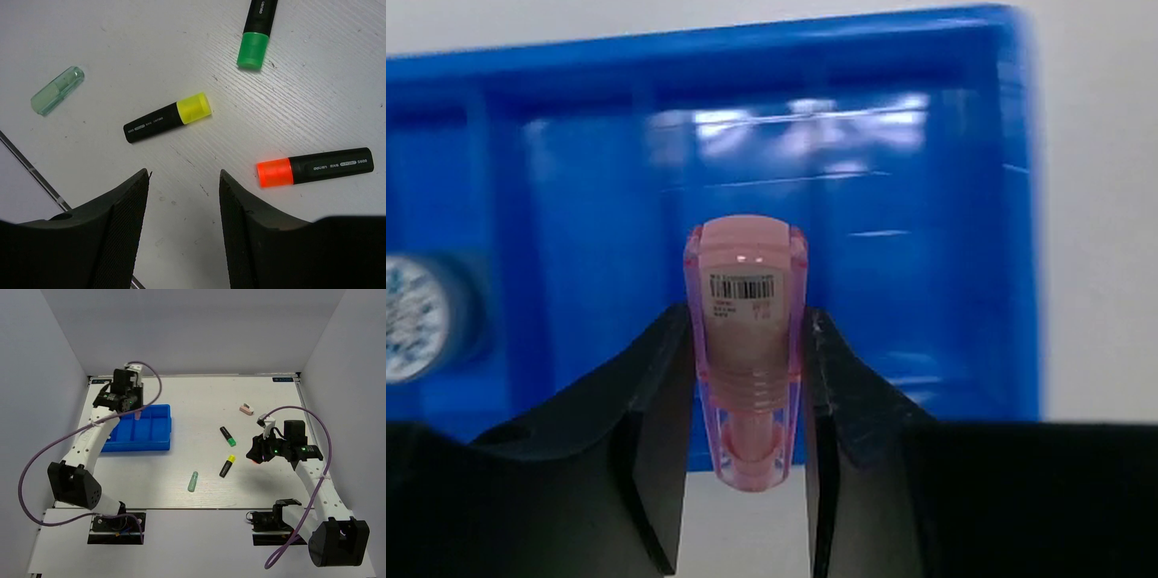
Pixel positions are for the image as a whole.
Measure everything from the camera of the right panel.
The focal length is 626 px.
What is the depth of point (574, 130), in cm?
35.6
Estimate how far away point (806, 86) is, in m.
0.35
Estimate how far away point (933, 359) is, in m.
0.36
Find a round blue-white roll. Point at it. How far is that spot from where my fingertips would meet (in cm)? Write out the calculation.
Where the fingertips would meet: at (750, 319), depth ≈ 14.9 cm
Round blue-white roll: at (391, 315), depth ≈ 29.5 cm
Ahead = object depth - fingertip depth = 29.5 - 14.9 = 14.6 cm
Right of the fingertips ≈ -17.7 cm
Down from the fingertips ≈ 1.5 cm
Total distance = √(ahead² + right² + down²) = √(14.6² + (-17.7)² + 1.5²) = 23.0 cm
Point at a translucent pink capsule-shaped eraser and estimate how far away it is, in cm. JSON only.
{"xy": [747, 292], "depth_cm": 13.2}
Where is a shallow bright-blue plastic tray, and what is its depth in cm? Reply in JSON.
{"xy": [1007, 180], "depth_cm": 27.9}
